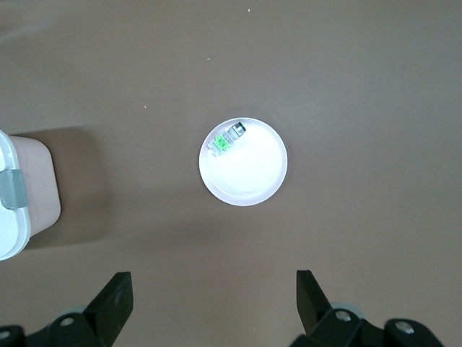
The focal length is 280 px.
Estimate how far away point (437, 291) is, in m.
0.619
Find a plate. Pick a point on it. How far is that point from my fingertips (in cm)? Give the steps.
Where the fingertips would meet: pixel (214, 276), depth ≈ 16.4 cm
Plate: pixel (244, 176), depth ≈ 60.3 cm
Forward = object depth − fingertip depth = 60.3 − 16.4 = 43.9 cm
Right of the fingertips ≈ 3.6 cm
Down from the fingertips ≈ -5.5 cm
Total distance = √(forward² + right² + down²) = √(43.9² + 3.6² + (-5.5)²) = 44.4 cm
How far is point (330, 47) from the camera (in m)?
0.576
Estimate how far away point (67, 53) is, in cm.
59.1
